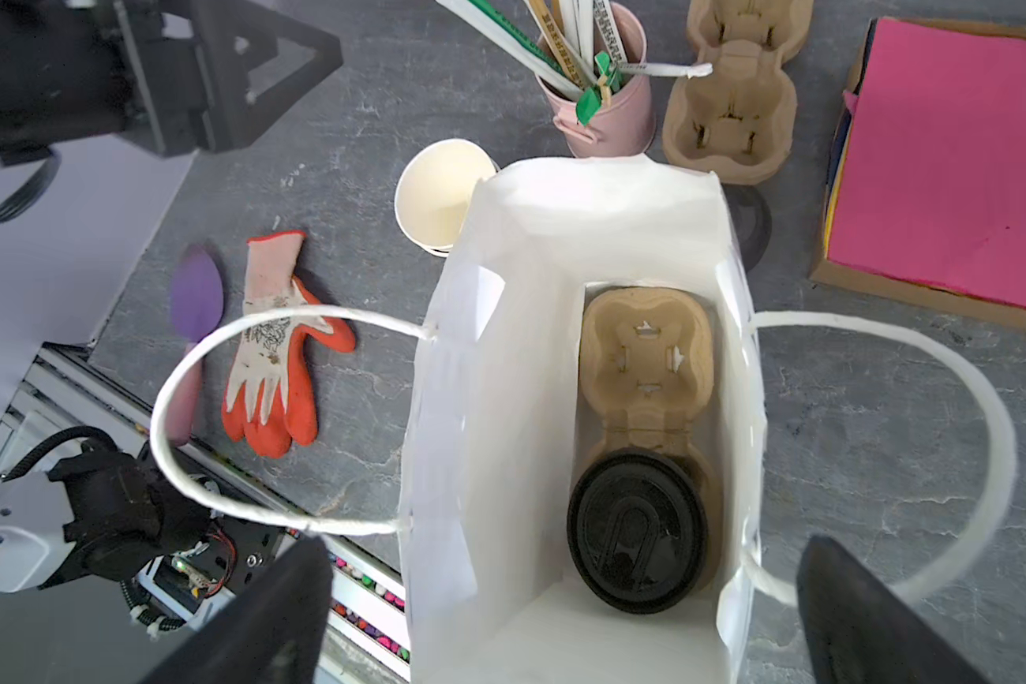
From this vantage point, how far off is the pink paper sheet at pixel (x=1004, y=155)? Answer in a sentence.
Relative to the camera, the pink paper sheet at pixel (x=1004, y=155) sits at a depth of 40.1 centimetres.
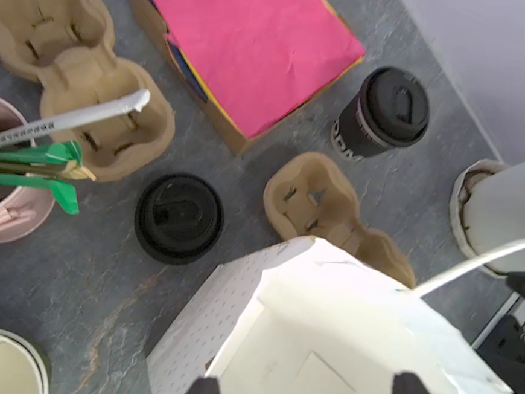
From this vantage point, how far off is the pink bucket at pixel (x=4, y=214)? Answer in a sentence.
Relative to the camera, the pink bucket at pixel (x=4, y=214) sits at a depth of 29.9 centimetres.
